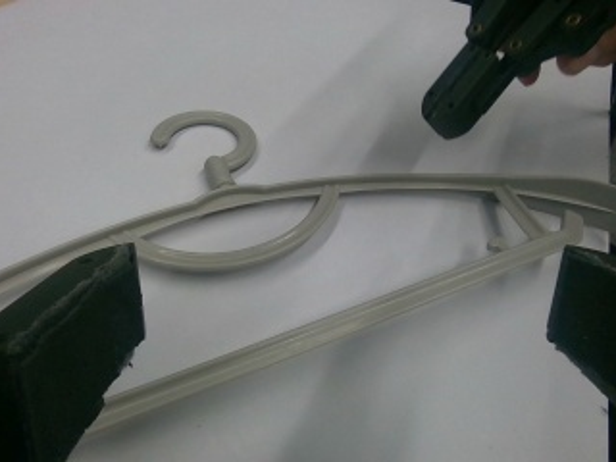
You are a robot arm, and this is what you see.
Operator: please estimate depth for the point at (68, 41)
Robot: about 13.4 inches
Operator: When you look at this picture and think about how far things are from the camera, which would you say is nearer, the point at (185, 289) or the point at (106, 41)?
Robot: the point at (185, 289)
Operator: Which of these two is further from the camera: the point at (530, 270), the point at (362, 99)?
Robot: the point at (362, 99)
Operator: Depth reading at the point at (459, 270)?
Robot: about 8.5 inches
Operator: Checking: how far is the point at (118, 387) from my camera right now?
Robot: about 6.8 inches
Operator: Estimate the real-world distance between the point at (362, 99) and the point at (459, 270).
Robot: about 6.5 inches
